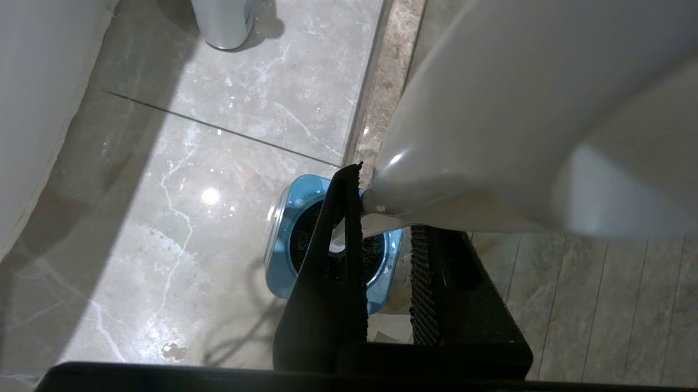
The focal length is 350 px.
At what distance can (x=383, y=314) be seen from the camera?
11.87 inches

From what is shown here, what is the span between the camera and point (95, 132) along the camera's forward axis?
0.390 meters

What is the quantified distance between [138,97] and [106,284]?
217 mm

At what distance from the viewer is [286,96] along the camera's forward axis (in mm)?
455

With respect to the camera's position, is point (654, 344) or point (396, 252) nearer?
point (396, 252)

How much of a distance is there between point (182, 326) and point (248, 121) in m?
0.259

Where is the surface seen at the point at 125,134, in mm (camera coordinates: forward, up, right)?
(399, 70, -259)

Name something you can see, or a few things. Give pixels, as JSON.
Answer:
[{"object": "white brush handle", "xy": [489, 136]}]

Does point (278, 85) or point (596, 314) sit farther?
point (596, 314)

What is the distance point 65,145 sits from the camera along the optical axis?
382 millimetres

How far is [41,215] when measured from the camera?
0.372 metres

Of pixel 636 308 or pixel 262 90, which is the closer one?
pixel 262 90

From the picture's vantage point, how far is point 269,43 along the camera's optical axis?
0.452 metres

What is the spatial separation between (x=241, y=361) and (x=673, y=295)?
2.340 ft

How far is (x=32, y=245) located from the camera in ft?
1.209

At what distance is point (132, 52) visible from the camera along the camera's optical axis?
1.332 ft

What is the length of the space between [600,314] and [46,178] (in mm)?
780

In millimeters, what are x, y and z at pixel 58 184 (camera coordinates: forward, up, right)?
(378, 13, -319)
